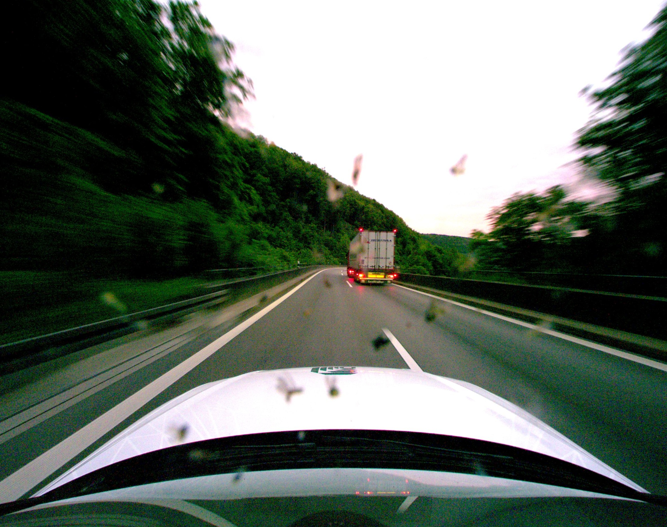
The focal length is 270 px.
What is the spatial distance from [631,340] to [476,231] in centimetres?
3092

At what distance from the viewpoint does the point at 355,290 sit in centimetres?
1554

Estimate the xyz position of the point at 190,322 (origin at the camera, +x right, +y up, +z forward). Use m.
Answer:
(-3.51, -1.42, 6.70)

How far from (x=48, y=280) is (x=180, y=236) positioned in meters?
7.18

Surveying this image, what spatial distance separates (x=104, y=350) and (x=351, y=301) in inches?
316

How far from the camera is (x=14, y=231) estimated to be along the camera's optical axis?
5425 millimetres

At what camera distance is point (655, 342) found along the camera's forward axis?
15.7 feet

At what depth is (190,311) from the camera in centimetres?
592

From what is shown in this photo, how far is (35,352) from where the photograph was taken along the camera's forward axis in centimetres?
304

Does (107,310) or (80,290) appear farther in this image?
(80,290)

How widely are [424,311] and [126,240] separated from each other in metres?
10.5

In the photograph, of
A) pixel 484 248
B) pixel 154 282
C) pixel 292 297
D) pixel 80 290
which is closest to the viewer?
pixel 80 290

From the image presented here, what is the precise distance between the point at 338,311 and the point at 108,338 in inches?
235

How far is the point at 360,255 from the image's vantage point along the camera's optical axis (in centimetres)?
1846

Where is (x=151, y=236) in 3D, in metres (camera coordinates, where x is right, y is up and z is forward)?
(-6.94, 1.03, 10.35)

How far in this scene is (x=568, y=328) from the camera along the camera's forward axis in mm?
6003

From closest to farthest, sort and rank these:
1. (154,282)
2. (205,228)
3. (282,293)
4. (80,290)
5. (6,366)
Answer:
(6,366)
(80,290)
(154,282)
(282,293)
(205,228)

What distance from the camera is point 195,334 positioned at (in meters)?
5.99

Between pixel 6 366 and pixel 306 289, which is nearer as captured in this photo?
pixel 6 366

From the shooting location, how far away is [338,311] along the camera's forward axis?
8.76 metres

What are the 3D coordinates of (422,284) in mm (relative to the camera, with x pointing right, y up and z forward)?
(5724, -1326, 17814)

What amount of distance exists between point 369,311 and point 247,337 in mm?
4205

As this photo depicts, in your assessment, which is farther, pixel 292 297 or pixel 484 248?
pixel 484 248
